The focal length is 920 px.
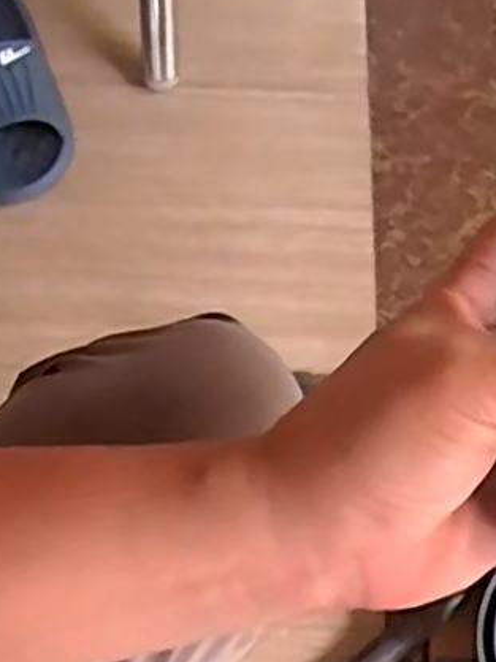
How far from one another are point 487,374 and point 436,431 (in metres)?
0.019

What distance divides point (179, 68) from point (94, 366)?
730 millimetres

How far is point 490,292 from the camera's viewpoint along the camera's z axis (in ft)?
0.915

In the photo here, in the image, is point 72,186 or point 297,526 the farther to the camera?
point 72,186

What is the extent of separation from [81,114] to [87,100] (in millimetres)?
17

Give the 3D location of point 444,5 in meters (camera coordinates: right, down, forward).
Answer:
(0.228, -0.377, 1.120)

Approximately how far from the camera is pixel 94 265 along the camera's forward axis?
93.7 centimetres

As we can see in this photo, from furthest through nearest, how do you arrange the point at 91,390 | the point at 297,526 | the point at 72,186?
the point at 72,186
the point at 91,390
the point at 297,526

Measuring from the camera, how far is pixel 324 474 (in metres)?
0.242

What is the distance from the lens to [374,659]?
74.8 centimetres

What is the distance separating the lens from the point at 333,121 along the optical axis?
40.60 inches

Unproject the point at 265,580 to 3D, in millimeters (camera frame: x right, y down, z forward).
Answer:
(5, 71, 258)

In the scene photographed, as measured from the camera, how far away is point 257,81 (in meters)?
1.053

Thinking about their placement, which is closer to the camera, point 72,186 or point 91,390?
point 91,390

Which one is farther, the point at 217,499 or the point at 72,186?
the point at 72,186

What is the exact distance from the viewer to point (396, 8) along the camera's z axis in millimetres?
1110

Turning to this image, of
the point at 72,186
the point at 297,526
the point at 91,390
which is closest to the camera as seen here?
the point at 297,526

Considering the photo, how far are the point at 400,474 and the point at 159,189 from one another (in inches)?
30.43

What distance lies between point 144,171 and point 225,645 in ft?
2.213

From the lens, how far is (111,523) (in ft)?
0.858

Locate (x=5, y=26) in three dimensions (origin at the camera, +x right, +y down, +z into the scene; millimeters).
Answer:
(-266, -332, 1029)

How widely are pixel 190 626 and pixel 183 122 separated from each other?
81.4 cm

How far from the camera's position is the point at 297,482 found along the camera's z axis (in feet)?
0.804
